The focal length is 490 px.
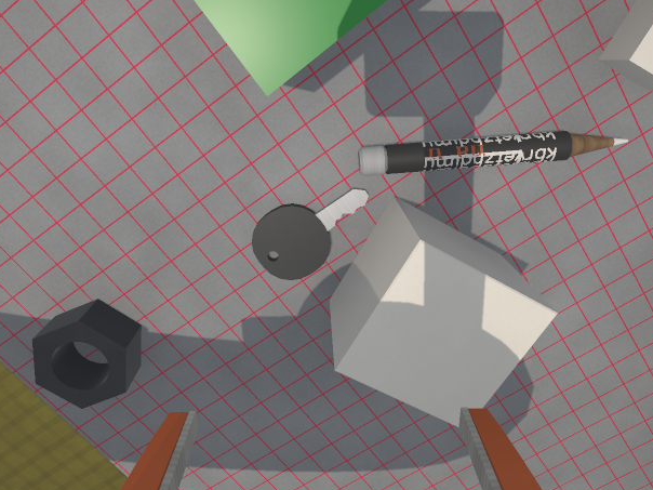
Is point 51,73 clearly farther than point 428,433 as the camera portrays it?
No

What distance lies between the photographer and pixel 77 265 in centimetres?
18.0

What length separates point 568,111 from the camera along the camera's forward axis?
16.6 cm

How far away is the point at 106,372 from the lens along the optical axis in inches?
7.38

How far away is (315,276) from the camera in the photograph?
0.184 metres

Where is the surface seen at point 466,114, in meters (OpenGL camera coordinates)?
(0.047, 0.044, -0.165)

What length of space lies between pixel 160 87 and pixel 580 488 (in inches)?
9.51

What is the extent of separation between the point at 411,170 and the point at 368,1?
7.0 centimetres

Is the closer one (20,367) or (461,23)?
(461,23)

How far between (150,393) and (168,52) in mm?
131

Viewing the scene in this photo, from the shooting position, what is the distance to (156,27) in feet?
0.503

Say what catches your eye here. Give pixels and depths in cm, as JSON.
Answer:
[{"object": "pen", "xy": [478, 151], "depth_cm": 16.0}, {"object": "block", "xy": [432, 315], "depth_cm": 13.9}, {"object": "nut", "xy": [79, 370], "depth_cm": 18.7}, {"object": "key", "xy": [301, 235], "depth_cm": 17.5}]

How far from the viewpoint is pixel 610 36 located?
0.158 meters

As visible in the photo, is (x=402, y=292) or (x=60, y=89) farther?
(x=60, y=89)

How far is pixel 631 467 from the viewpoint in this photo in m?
0.221

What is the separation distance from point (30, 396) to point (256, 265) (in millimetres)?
1000

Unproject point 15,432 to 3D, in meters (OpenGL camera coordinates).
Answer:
(-0.625, -0.376, -0.993)

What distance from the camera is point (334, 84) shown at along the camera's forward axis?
16.1 cm
